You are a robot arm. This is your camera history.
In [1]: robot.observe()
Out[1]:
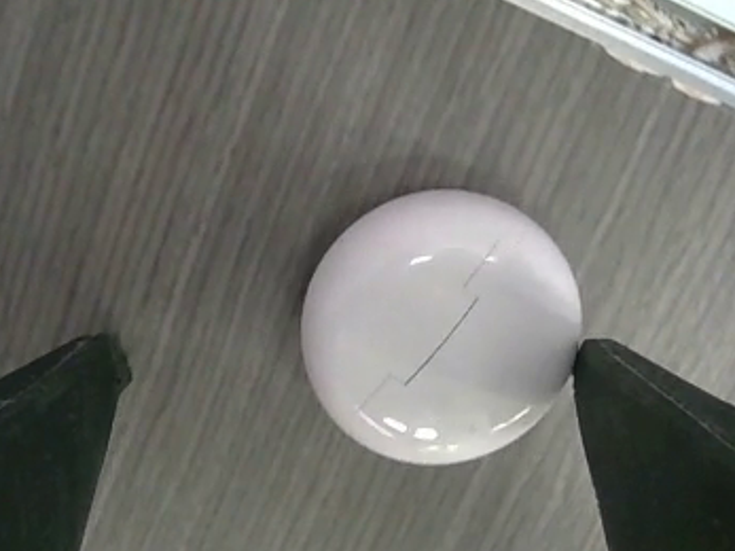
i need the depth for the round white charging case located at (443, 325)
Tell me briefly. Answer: That's 14.3 centimeters.
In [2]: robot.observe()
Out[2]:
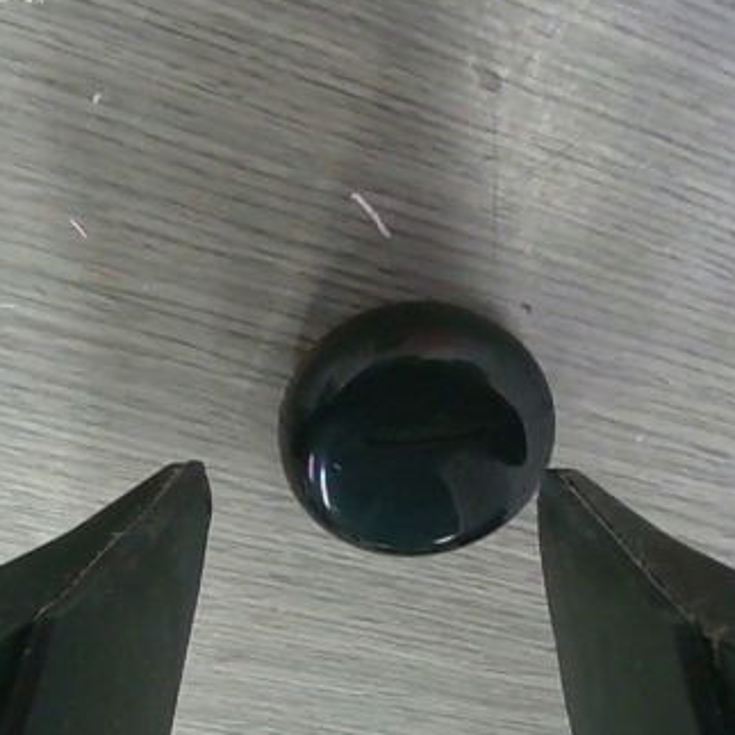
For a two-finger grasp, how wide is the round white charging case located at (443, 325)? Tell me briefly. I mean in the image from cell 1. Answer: Close to 5.0 centimeters.
